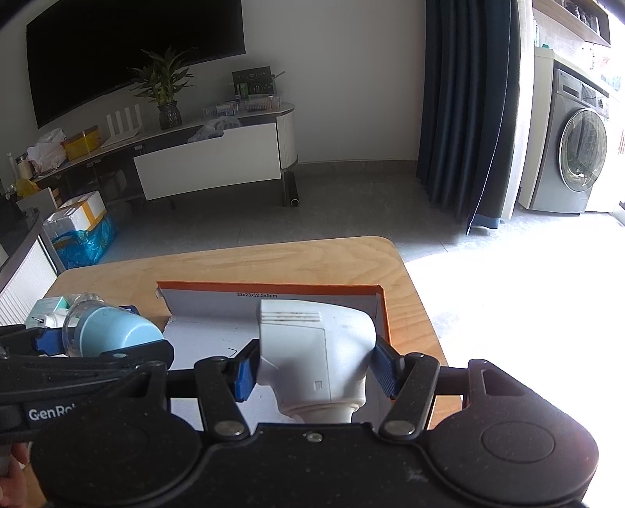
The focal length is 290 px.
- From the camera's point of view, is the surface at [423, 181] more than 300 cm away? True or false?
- false
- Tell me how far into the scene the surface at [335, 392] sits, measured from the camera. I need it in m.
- 0.102 m
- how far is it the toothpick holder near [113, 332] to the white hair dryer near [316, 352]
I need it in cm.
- 10.9 cm
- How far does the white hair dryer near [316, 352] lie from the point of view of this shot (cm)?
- 10.9 cm
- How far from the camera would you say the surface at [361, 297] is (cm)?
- 26.0 cm
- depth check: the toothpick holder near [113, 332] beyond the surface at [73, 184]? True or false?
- false
